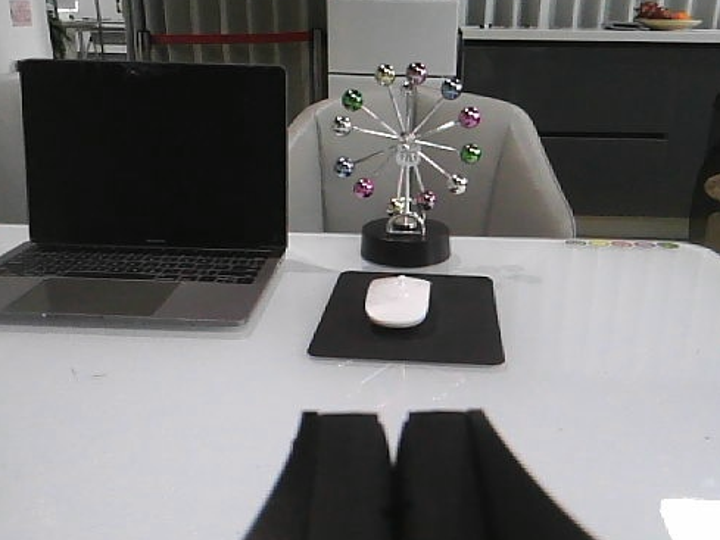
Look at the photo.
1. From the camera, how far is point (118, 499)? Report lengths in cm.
42.9cm
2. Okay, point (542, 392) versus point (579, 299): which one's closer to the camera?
point (542, 392)
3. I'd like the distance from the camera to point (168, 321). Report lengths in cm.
65.0cm
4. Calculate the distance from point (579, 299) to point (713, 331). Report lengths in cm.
12.4cm
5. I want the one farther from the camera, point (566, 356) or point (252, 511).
point (566, 356)
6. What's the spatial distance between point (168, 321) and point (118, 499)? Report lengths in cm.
23.9cm
